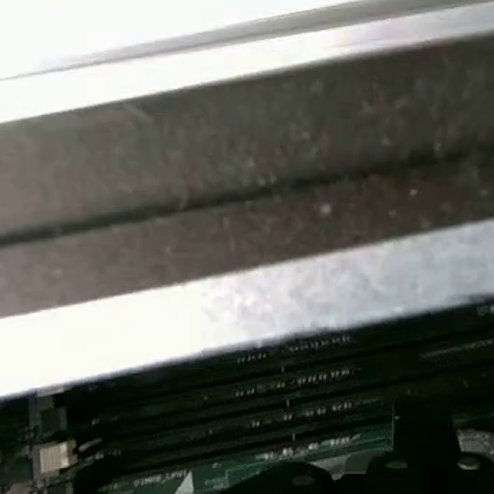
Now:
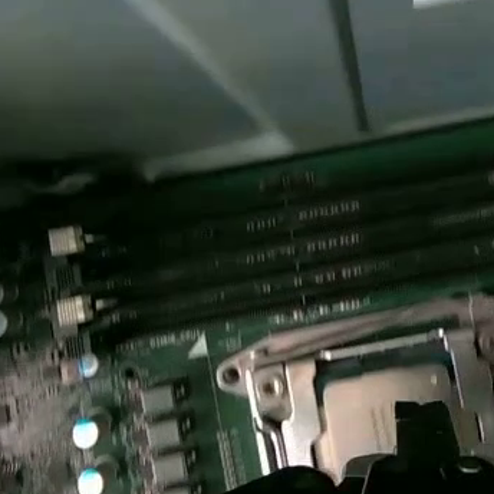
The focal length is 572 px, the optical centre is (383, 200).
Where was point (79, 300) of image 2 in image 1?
[64, 447]
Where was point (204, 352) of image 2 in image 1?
[190, 492]
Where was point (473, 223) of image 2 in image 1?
[462, 357]
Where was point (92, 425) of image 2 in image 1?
out of view
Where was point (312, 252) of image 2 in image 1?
[302, 386]
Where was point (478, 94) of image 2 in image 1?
hidden
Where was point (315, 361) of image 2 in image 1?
out of view
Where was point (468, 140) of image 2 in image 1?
hidden
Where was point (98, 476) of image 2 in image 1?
out of view
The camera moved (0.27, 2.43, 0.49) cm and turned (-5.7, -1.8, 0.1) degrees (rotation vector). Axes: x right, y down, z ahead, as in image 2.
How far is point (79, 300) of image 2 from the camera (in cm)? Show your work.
Match in image 1: (64, 447)
Lens distortion: too large to triangulate
Depth ≈ 16.1 cm
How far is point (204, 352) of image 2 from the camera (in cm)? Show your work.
Match in image 1: (190, 492)
Lens distortion: small
Without the rotation = (190, 492) rotated by (5.7, 1.8, -0.1) degrees = (218, 421)
Shift in y = 421 - 352 = 69 px
Pixels from centre = 421 - 200 = 221 px
Depth = (focal length × move down - pixels from centre × move ahead) / shift = (572 × 2.43 - 221 × 0.49) / 69 = (1389.96 - 108.29) / 69 = 1281.67 / 69 = 18.6 cm
